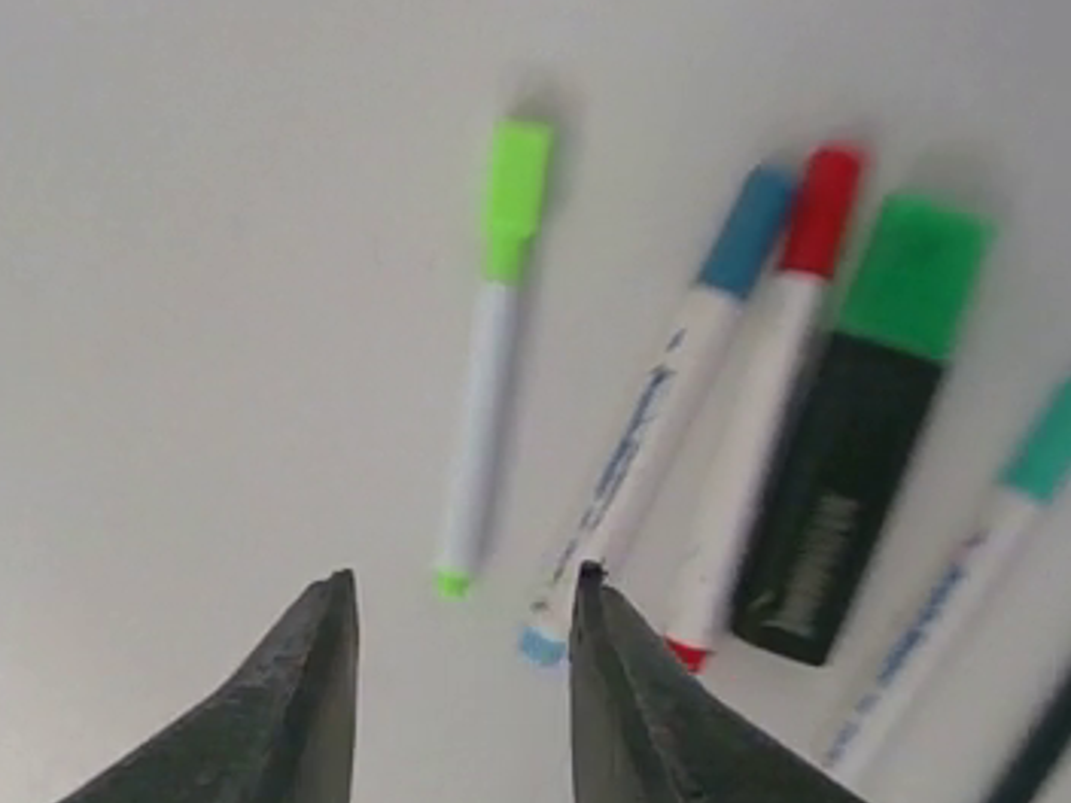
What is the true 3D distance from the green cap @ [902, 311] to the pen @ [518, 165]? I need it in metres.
0.090 m
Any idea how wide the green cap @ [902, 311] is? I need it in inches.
1.0 in
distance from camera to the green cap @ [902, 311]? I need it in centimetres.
28.5 cm
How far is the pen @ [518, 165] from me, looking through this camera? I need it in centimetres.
29.3 cm
